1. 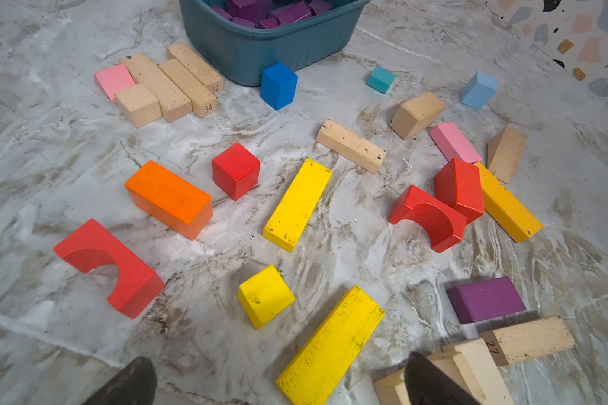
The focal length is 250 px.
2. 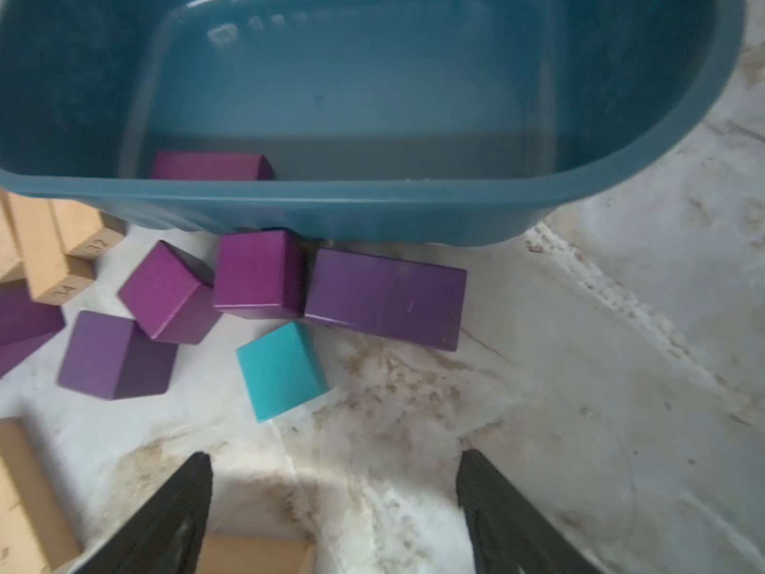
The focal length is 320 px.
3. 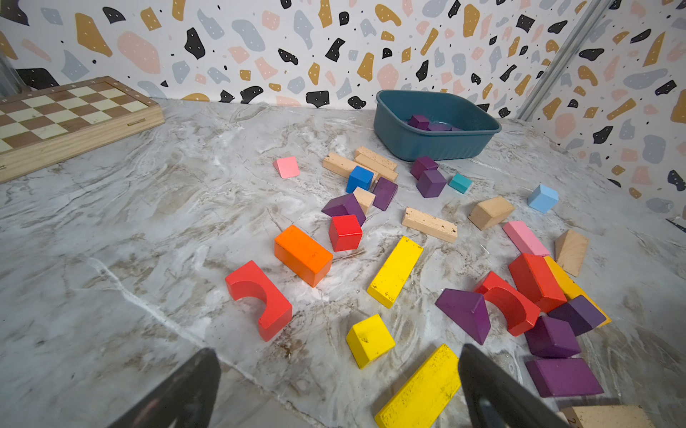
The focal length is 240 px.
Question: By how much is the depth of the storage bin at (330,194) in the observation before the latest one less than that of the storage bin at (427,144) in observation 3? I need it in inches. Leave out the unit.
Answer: 13.1

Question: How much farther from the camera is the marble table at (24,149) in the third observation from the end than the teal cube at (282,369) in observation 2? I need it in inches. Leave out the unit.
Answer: 3.1

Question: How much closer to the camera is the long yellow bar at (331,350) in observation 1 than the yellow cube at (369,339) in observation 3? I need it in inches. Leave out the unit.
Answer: 1.1

